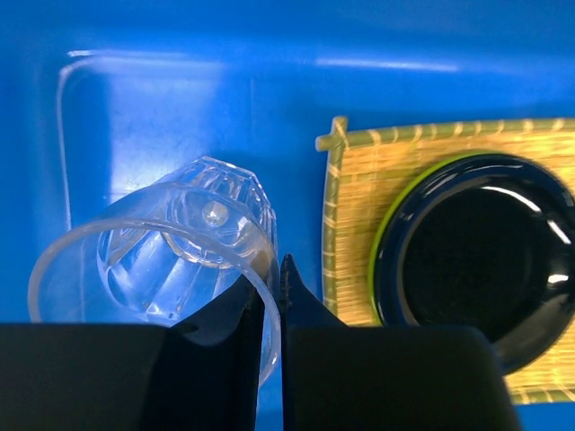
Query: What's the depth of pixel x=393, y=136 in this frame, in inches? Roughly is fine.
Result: 9
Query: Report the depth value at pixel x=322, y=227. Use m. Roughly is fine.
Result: 0.22
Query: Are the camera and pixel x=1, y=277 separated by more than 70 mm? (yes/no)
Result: Yes
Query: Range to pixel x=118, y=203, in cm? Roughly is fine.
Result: 20
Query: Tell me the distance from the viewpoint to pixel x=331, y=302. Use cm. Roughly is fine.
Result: 23
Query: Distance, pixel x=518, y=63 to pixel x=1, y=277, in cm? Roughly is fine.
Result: 33
